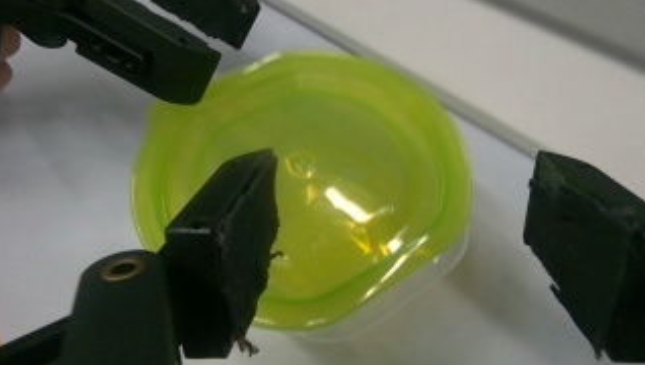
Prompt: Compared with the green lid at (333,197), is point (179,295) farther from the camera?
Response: Nope.

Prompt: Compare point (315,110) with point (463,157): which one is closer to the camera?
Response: point (463,157)

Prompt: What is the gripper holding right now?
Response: The gripper doesn't appear to be holding anything; its jaws are open.

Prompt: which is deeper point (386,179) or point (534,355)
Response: point (534,355)

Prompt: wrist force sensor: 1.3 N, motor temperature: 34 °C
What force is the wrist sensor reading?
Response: The wrist force sensor reads 1.3 N.

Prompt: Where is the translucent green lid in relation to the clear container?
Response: The green lid is on top of the clear container.

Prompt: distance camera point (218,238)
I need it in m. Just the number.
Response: 0.07

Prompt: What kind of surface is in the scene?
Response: A plain, pale surface

